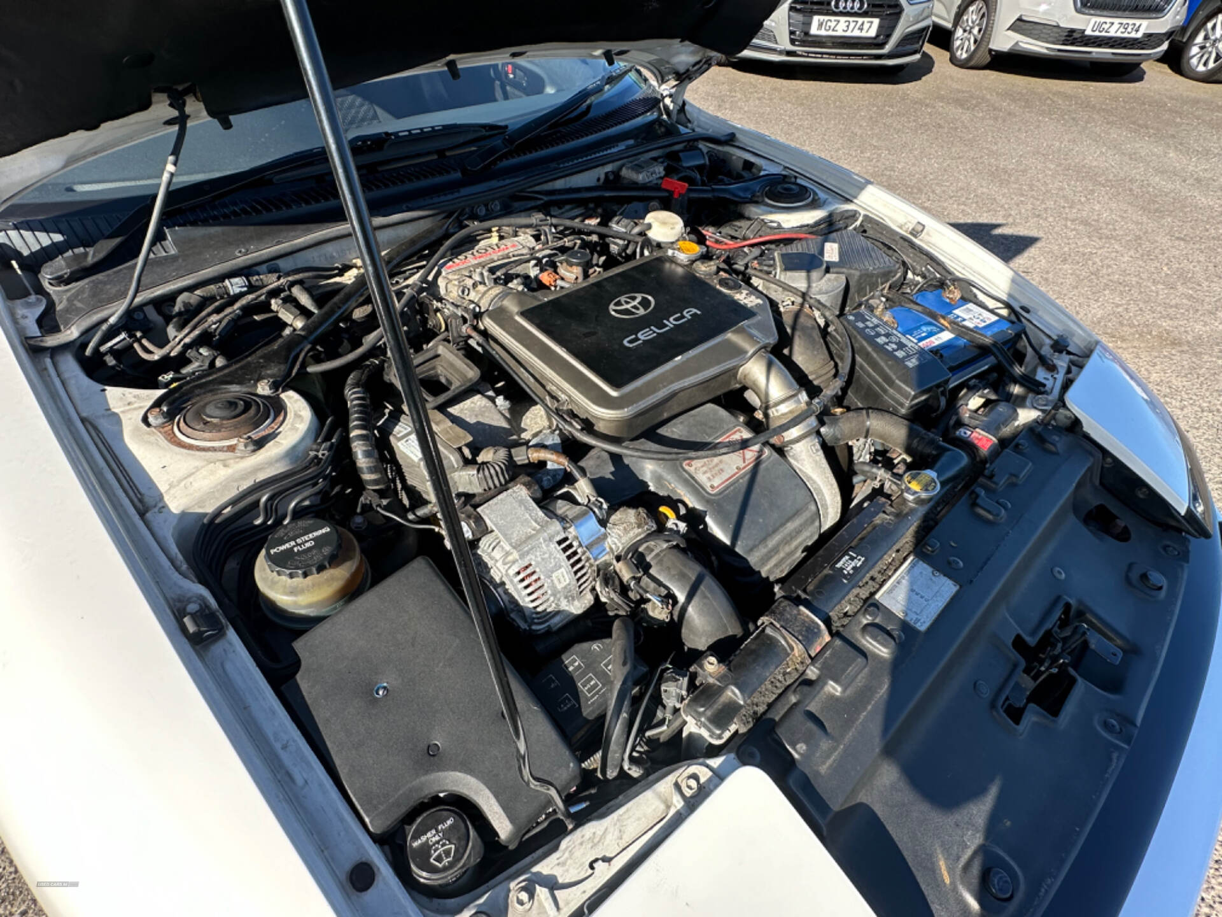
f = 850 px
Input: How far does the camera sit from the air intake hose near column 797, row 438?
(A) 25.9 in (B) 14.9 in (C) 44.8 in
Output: C
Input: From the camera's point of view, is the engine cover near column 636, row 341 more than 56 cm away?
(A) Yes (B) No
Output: A
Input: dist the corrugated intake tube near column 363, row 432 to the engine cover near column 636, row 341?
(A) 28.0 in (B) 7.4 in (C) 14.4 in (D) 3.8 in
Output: C
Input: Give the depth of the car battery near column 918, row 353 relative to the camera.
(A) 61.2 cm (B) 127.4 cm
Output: B
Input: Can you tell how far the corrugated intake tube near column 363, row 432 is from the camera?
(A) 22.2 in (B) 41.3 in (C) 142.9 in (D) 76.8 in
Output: B
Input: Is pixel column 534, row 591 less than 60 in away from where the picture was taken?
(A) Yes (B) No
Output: A
